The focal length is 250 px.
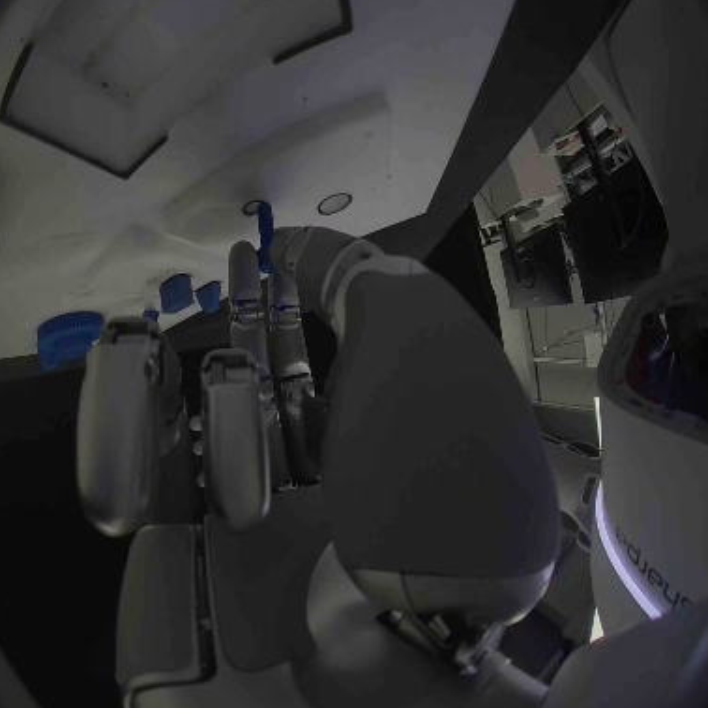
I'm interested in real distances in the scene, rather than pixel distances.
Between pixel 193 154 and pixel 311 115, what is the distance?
0.047 metres

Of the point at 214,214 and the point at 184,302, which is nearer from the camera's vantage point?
the point at 214,214

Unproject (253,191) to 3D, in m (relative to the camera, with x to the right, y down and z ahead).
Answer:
(-0.046, -0.061, 0.102)

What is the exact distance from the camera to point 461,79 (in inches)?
3.15

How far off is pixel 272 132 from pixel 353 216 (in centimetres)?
10.6

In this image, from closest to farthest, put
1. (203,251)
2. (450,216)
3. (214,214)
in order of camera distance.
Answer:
(214,214), (203,251), (450,216)

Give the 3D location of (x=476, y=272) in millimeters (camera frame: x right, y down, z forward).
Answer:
(687, -353, 1284)

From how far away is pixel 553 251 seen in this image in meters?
1.111

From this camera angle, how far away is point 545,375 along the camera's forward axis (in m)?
3.073

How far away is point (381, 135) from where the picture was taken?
0.320 ft

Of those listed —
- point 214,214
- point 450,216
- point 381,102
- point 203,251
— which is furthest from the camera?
point 450,216

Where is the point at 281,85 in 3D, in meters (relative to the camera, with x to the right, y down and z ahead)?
(-0.022, -0.070, 0.061)

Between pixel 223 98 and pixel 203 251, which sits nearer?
pixel 223 98

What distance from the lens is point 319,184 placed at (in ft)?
0.385

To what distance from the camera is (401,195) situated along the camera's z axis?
0.181m

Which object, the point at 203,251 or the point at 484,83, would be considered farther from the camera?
the point at 203,251

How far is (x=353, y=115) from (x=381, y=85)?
0.015 metres

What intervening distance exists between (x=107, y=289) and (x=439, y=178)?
0.251 m

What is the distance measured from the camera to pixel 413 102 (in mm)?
89

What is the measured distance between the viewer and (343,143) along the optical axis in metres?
0.094

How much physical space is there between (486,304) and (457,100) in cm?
139.6

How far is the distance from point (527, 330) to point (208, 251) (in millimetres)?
3973

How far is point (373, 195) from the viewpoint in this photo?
156 mm
